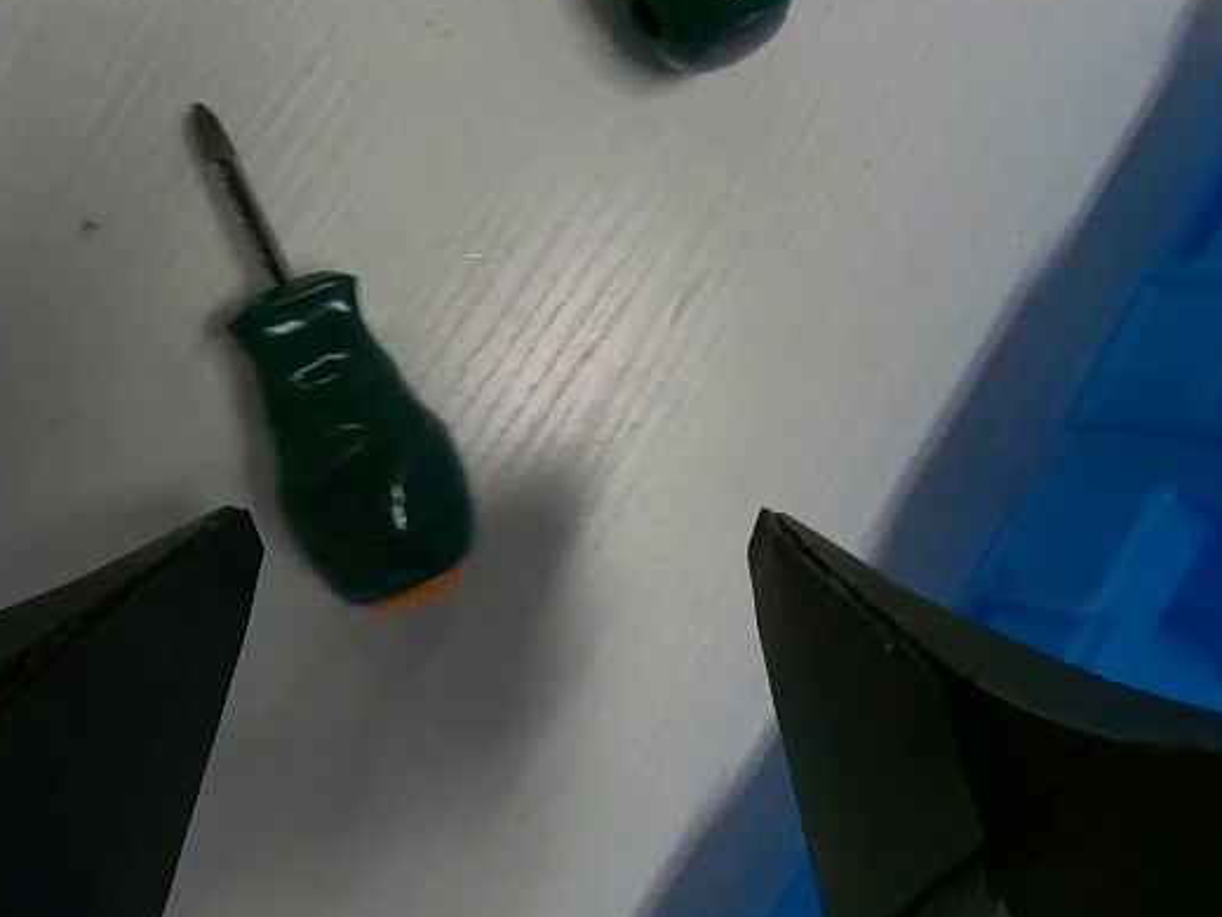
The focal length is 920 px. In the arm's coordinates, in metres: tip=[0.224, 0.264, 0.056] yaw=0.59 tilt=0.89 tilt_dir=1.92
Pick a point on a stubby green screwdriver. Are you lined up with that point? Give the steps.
Stubby green screwdriver: at (374, 490)
Going straight down, the gripper lands at: (478, 522)
Offset right in the picture ≈ -0.019 m
Offset up in the picture ≈ 0.006 m
Picture right, in the arm's axes = (cos(yaw), sin(yaw)) = (cos(0.59), sin(0.59)) = (0.831, 0.556)
Picture up, in the arm's axes = (-sin(yaw), cos(yaw)) = (-0.556, 0.831)
Move = offset right · picture right + offset up · picture up = -0.019 · (0.831, 0.556) + 0.006 · (-0.556, 0.831) = (-0.019, -0.006) m
New position = tip + move = (0.224, 0.264) + (-0.019, -0.006) = (0.205, 0.258) m
Length of the move = √((-0.019)² + (-0.006)²) = 0.01992 m
Lined up (within 0.02 m)? 0.01992 < 0.02, so yes
